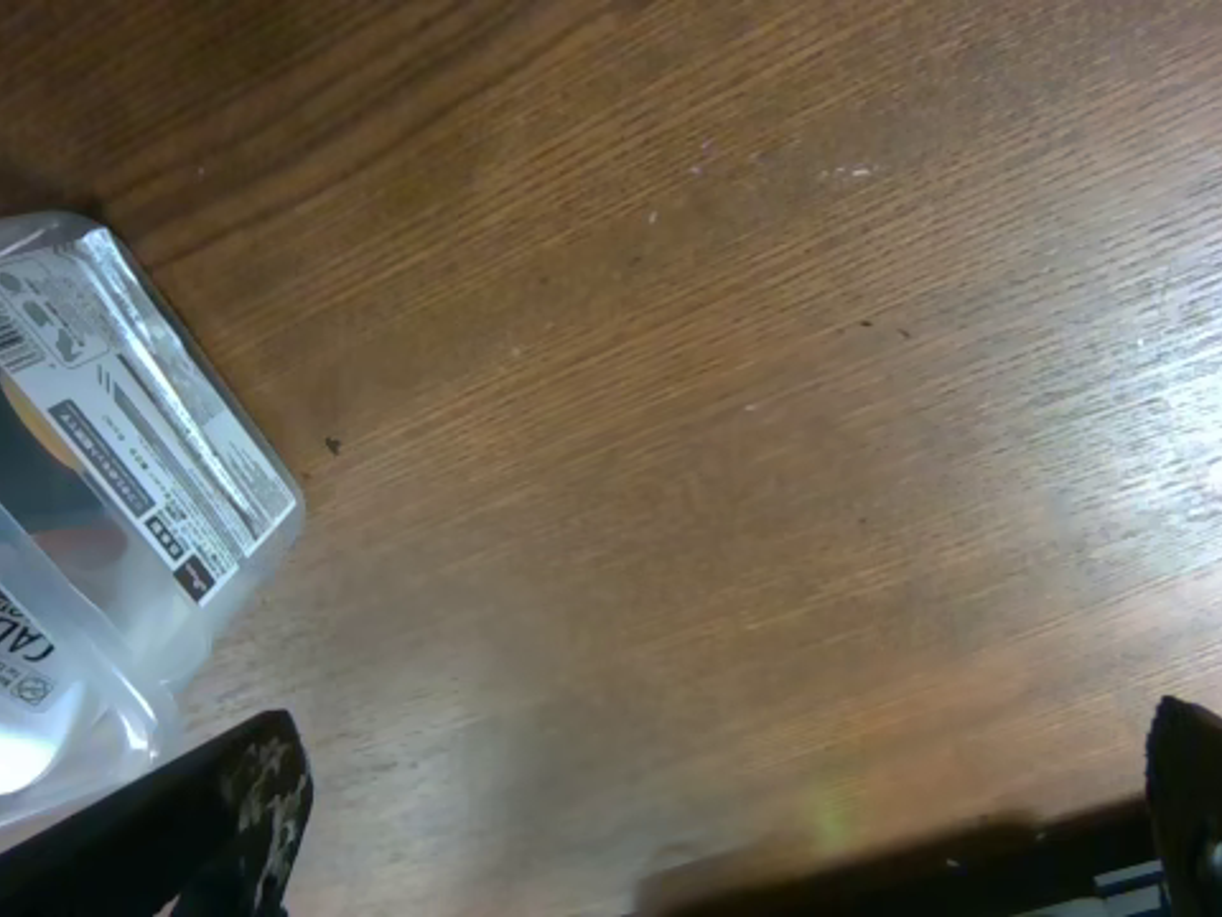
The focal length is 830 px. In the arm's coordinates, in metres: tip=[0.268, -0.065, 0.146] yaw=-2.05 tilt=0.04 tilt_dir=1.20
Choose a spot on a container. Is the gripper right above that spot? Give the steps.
Container: at (95, 487)
Going straight down, the gripper lands at: (722, 346)
Gap right in the image ≈ -0.144 m
Gap up in the image ≈ -0.016 m
Image right, in the arm's axes = (cos(yaw), sin(yaw)) = (cos(-2.05), sin(-2.05)) = (-0.461, -0.887)
Image up, in the arm's axes = (-sin(yaw), cos(yaw)) = (0.887, -0.461)
Move = gap right * image right + gap up * image up = -0.144 * (-0.461, -0.887) + (-0.016) * (0.887, -0.461) = (0.052, 0.135) m
Target = tip + move = (0.268, -0.065) + (0.052, 0.135) = (0.320, 0.070) m
Distance to move = sqrt(0.052^2 + 0.135^2) = 0.145 m
Lined up (within 0.02 m)? 0.145 >= 0.02, so no
